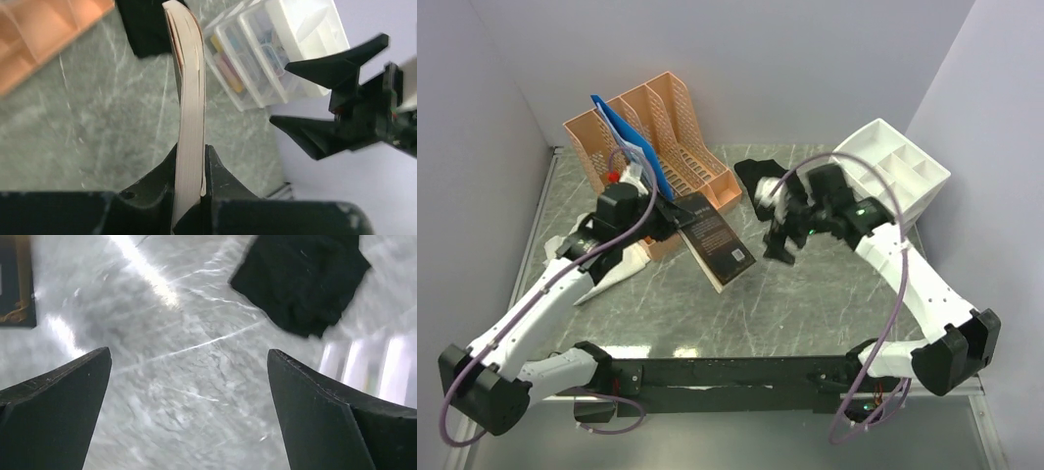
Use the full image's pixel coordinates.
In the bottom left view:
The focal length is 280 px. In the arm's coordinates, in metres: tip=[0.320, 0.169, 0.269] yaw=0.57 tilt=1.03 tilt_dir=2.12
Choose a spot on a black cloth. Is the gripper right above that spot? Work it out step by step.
Black cloth: pixel (305, 280)
Going straight down, the gripper lands at: (189, 359)
Offset right in the image ~ 0.164 m
Offset up in the image ~ 0.111 m
Image right, in the arm's axes = (cos(yaw), sin(yaw)) = (cos(0.57), sin(0.57)) = (0.842, 0.540)
Image up, in the arm's axes = (-sin(yaw), cos(yaw)) = (-0.540, 0.842)
Move = offset right * image right + offset up * image up = 0.164 * (0.842, 0.540) + 0.111 * (-0.540, 0.842) = (0.078, 0.182) m
Goal = tip + move = (0.320, 0.169) + (0.078, 0.182) = (0.398, 0.351) m
Length of the move = sqrt(0.078**2 + 0.182**2) = 0.198 m
Lined up (within 0.02 m)? 0.198 >= 0.02, so no
